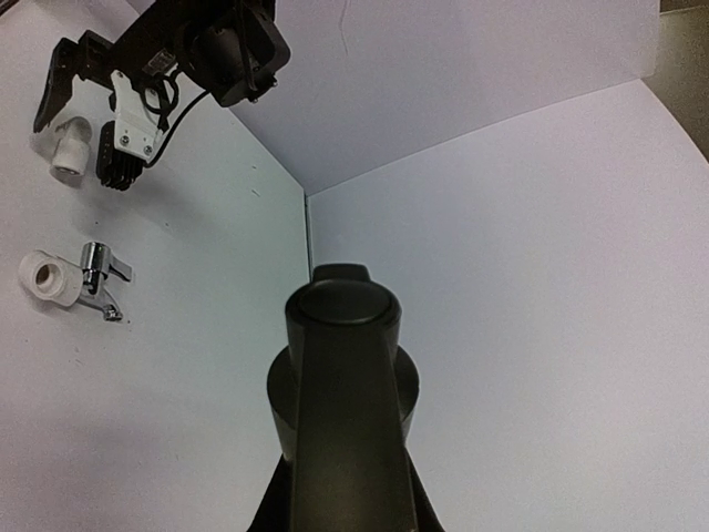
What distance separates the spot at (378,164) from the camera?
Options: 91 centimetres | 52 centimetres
91 centimetres
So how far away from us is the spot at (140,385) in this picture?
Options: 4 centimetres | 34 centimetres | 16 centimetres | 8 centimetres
34 centimetres
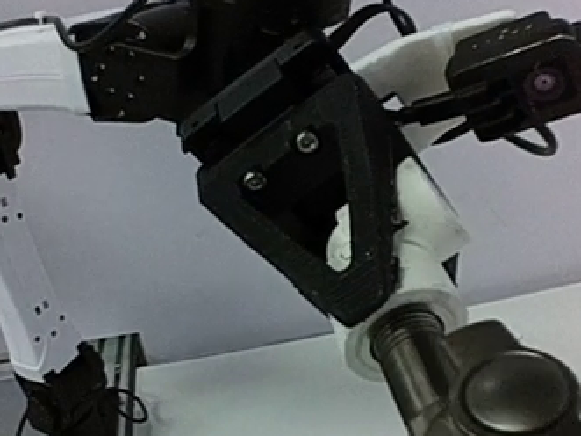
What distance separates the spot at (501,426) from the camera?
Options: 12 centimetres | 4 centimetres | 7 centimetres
7 centimetres
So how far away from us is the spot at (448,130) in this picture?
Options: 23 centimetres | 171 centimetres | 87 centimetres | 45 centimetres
23 centimetres
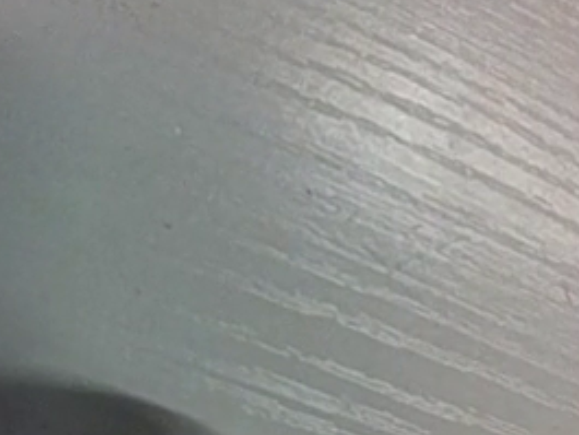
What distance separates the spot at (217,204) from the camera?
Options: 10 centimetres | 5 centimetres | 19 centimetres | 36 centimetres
10 centimetres
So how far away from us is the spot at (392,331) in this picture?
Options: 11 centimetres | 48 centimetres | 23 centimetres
11 centimetres
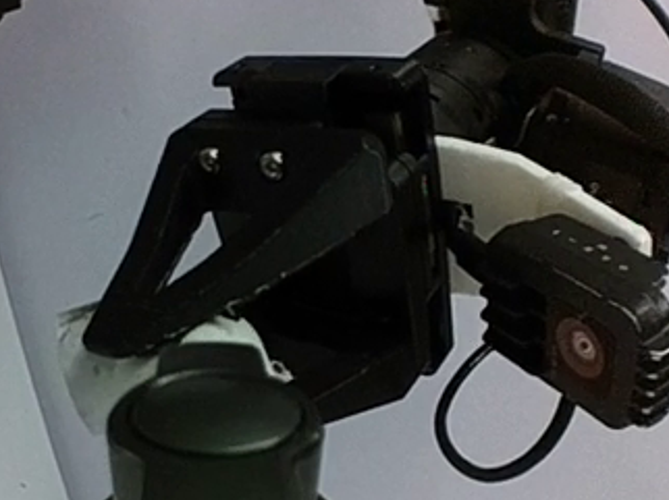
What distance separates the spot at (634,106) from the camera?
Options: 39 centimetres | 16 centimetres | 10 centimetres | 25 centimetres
25 centimetres
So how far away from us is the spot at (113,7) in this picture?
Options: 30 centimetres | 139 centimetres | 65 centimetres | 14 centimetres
65 centimetres
